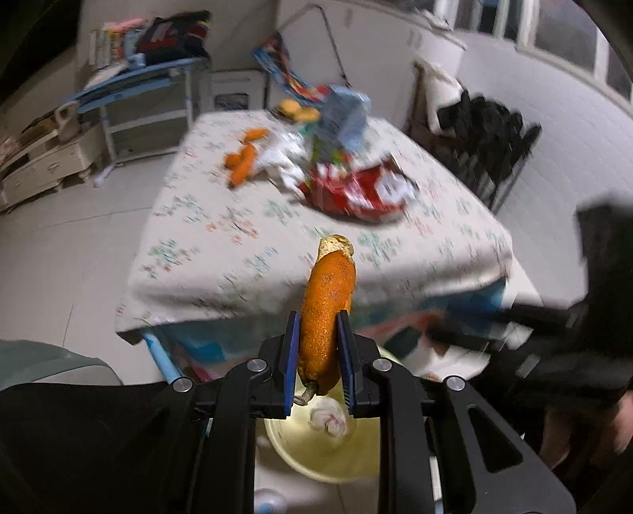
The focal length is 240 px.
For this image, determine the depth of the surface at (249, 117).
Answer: Roughly 47.2 centimetres.
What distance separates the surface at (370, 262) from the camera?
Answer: 22.1 centimetres, roughly.
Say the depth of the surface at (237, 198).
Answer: 26.4 centimetres.
